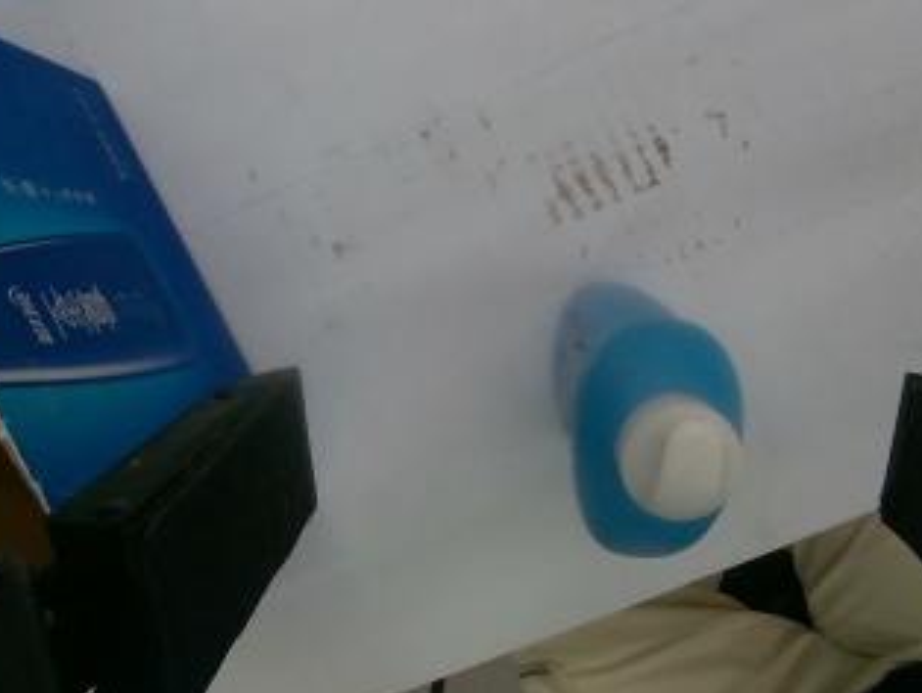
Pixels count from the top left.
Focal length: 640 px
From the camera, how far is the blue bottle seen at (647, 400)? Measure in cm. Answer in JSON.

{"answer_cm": 17.8}

